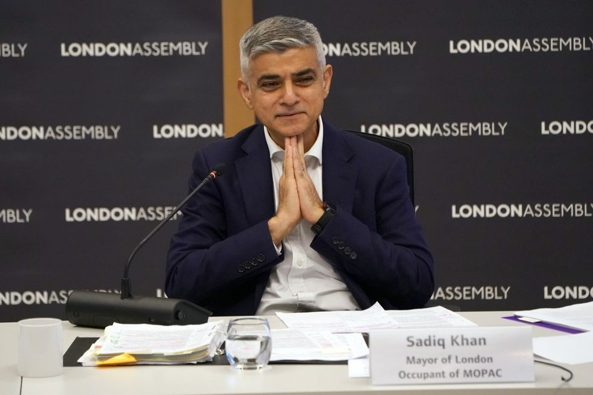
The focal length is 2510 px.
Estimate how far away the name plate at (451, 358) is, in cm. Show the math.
Endpoints: (368, 356), (533, 353)
Actual size: about 28.7 cm
Apparent size = sqrt((533 - 368)^2 + (356 - 353)^2) = 165 px
Distance from the camera = focal length * actual size / apparent size = 2510 * 28.7 / 165 = 436.6 cm
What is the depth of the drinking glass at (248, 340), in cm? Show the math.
Endpoints: (248, 317), (248, 369)
Actual size: about 9.3 cm
Apparent size = 369 - 317 = 52 px
Distance from the camera = focal length * actual size / apparent size = 2510 * 9.3 / 52 = 448.9 cm
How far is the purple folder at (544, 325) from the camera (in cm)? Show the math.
Endpoints: (507, 316), (581, 332)
Actual size: about 14.5 cm
Apparent size = sqrt((581 - 507)^2 + (332 - 316)^2) = 76 px
Distance from the camera = focal length * actual size / apparent size = 2510 * 14.5 / 76 = 478.9 cm
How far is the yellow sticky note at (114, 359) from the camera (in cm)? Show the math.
Endpoints: (96, 363), (137, 360)
Actual size: about 7.4 cm
Apparent size = sqrt((137 - 96)^2 + (363 - 360)^2) = 41 px
Distance from the camera = focal length * actual size / apparent size = 2510 * 7.4 / 41 = 453.0 cm
